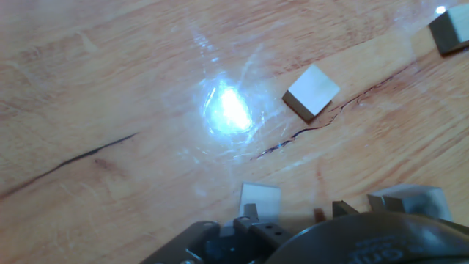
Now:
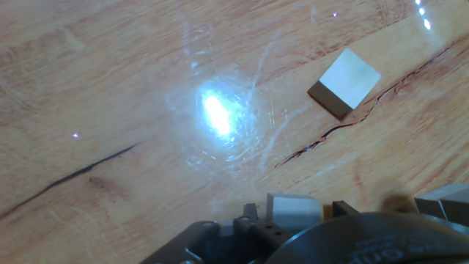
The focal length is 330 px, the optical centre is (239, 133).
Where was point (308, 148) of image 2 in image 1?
[279, 146]
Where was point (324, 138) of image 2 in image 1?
[293, 138]
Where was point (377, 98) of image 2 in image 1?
[341, 107]
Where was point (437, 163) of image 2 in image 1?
[389, 166]
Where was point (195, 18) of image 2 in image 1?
[191, 30]
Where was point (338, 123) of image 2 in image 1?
[306, 126]
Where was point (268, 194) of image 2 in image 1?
[242, 182]
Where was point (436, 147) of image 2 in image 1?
[389, 152]
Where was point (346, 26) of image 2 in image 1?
[320, 44]
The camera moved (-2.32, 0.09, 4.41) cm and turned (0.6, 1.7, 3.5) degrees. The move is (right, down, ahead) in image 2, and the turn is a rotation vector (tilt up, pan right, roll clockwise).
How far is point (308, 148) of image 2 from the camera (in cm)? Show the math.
In image 1: (279, 146)
Lens distortion: small
Without the rotation = (279, 146) rotated by (-0.6, -1.7, -3.5) degrees = (270, 147)
Parallax in x = 270 - 308 = -38 px
Pixels from centre = 270 - 239 = 31 px
Depth = (focal length · move right - pixels from centre · move ahead) / parallax = (330 · (-2.32) - 31 · 4.41) / (-38) = (-765.6 - 136.71) / (-38) = -902.31 / (-38) = 23.7 cm
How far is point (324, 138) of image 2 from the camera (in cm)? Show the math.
In image 1: (293, 138)
Lens distortion: small
Without the rotation = (293, 138) rotated by (-0.6, -1.7, -3.5) degrees = (283, 138)
Parallax in x = 283 - 324 = -41 px
Pixels from centre = 283 - 239 = 44 px
Depth = (focal length · move right - pixels from centre · move ahead) / parallax = (330 · (-2.32) - 44 · 4.41) / (-41) = (-765.6 - 194.04) / (-41) = -959.64 / (-41) = 23.4 cm
